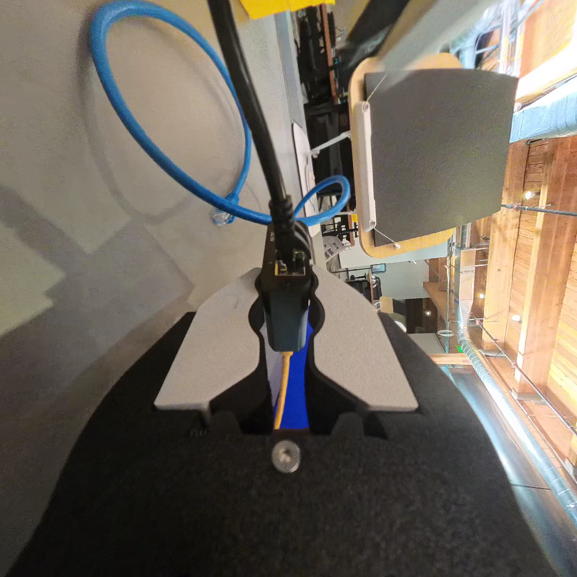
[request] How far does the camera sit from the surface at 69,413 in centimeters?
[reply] It's about 9.1 cm away.
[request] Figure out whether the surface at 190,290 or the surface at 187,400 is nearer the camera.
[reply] Closer: the surface at 187,400
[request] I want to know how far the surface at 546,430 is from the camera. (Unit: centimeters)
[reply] Looks like 368.3 cm.
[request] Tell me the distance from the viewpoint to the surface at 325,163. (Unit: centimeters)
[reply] Approximately 167.1 cm.
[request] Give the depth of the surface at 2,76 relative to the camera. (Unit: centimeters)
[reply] 8.2 cm or so.
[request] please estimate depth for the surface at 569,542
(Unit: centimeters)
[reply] Around 277.8 cm.
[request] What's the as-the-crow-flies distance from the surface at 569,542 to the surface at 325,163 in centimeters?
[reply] The distance is about 493.4 cm.
